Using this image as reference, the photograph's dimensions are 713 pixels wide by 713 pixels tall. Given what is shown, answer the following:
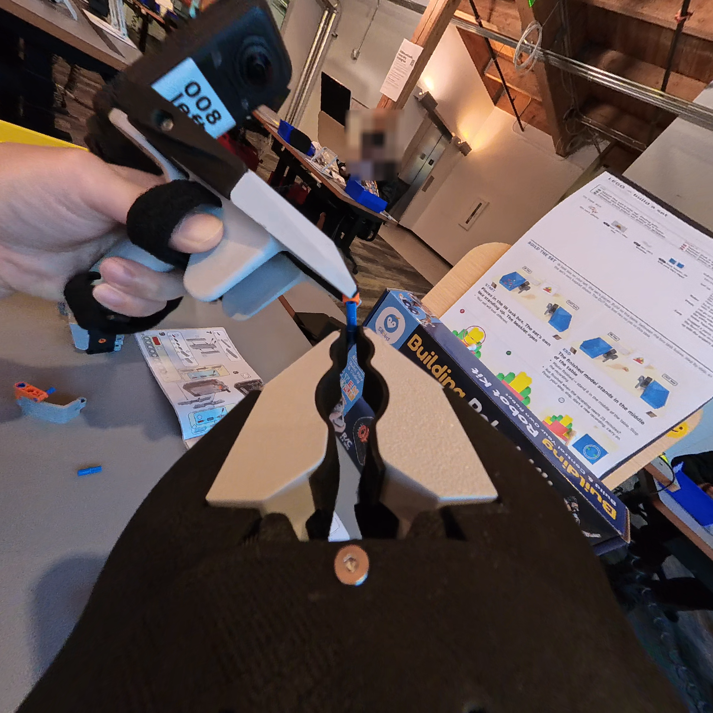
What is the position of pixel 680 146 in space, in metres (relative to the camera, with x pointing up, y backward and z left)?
(2.176, -3.099, -3.360)

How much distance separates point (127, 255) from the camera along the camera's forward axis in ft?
0.509

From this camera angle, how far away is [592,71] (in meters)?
3.231

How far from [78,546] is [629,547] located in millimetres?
2086

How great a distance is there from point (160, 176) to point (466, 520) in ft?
0.669

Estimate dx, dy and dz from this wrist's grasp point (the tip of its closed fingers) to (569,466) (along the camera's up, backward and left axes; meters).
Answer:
(-0.115, -0.124, -0.199)

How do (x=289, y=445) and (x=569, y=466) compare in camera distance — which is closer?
(x=289, y=445)

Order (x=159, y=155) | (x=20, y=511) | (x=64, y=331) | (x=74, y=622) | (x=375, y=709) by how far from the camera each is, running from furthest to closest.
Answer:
(x=64, y=331)
(x=20, y=511)
(x=74, y=622)
(x=159, y=155)
(x=375, y=709)

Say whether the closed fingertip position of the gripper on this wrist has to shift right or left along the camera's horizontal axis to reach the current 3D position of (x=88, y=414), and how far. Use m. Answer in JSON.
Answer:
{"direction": "left", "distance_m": 0.269}

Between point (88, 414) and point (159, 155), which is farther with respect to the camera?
point (88, 414)

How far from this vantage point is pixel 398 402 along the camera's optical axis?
9.0 centimetres

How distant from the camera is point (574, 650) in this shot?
0.041 m

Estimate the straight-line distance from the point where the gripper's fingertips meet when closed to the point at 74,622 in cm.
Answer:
28.2

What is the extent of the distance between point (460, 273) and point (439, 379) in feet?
0.649

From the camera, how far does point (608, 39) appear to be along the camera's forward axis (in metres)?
3.674

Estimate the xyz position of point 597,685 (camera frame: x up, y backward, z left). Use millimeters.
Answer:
(-42, -38, -31)

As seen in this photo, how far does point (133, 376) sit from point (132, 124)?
30.2 centimetres

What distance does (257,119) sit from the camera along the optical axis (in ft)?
9.149

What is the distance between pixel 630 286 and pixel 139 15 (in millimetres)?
6562

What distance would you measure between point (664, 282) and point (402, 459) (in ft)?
1.621

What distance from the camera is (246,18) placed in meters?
0.154

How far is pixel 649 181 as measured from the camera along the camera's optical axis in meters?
3.270

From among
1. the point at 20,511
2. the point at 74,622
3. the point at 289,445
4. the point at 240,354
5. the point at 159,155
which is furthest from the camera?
the point at 240,354

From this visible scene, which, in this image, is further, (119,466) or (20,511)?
(119,466)

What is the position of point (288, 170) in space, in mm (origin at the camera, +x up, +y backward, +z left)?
(1834, -2947, 668)

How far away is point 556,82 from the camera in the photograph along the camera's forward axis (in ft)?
13.475

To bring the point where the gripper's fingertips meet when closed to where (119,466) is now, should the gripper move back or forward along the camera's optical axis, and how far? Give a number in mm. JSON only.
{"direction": "forward", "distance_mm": 132}
